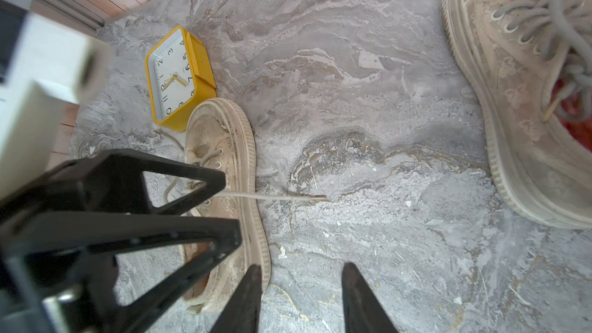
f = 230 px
lateral gap from the fingertips to the yellow clock = 0.213 m left
wrist-cam vertical offset from the tool axis to the yellow clock = 0.034 m up
sideways offset of the beige shoe at (220, 144) from fingertips = 0.107 m left
